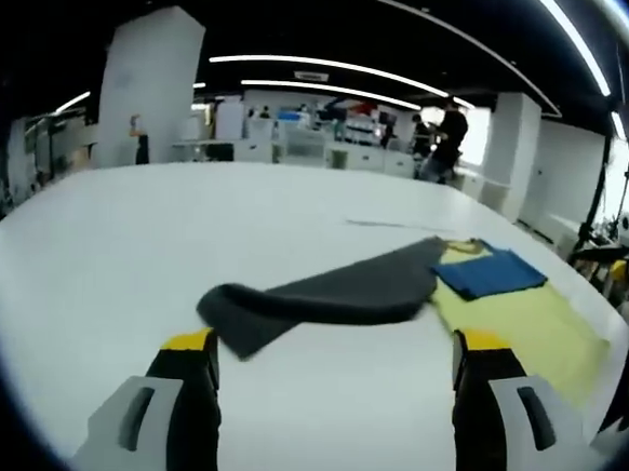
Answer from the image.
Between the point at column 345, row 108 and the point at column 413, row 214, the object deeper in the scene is the point at column 345, row 108.
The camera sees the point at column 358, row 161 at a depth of 2.32m.
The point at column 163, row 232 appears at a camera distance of 0.35m.
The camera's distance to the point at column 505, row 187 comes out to 2.83m.
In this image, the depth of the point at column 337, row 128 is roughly 5.52m.
